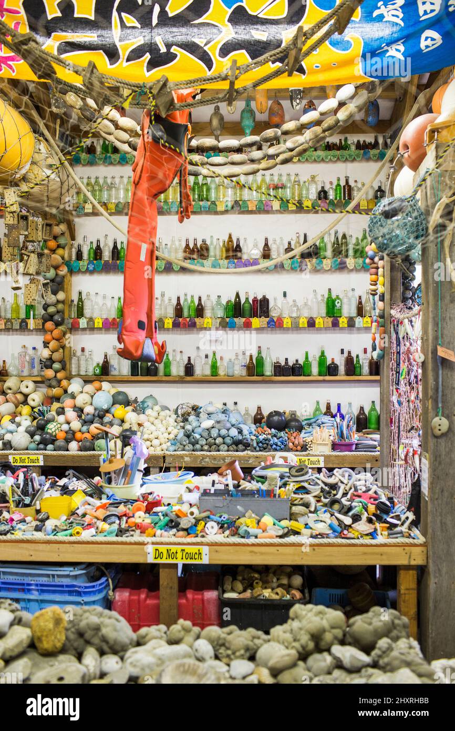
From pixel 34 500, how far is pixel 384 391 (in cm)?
205

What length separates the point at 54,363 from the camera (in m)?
4.85

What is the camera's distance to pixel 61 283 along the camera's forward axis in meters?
4.90

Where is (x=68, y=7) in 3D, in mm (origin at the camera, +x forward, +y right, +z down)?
(1983, -568, -1272)

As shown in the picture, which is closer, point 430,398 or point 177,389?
point 430,398

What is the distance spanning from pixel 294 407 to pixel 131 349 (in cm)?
348

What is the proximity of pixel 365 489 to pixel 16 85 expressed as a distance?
8.55 ft

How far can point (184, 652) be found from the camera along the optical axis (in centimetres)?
136

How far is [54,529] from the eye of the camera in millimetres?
2516

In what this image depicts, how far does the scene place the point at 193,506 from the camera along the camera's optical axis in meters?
2.68

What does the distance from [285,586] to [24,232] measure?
297 cm

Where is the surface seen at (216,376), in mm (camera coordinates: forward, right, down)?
(4852, -94, 94)

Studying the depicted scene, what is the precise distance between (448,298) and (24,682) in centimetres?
198

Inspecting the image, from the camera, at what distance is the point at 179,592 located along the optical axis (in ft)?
8.35

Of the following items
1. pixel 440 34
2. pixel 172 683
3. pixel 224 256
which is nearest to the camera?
pixel 172 683

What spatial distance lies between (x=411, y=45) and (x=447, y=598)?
2.15 m

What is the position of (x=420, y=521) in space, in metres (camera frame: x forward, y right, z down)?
(2.46, 0.85, 0.69)

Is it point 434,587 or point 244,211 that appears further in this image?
point 244,211

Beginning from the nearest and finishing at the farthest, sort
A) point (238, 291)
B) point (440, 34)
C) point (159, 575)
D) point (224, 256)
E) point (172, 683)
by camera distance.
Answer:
point (172, 683), point (440, 34), point (159, 575), point (224, 256), point (238, 291)

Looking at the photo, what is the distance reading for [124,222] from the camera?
16.1ft

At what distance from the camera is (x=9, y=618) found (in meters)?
1.43

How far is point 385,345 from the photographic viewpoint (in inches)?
131

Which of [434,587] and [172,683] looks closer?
[172,683]
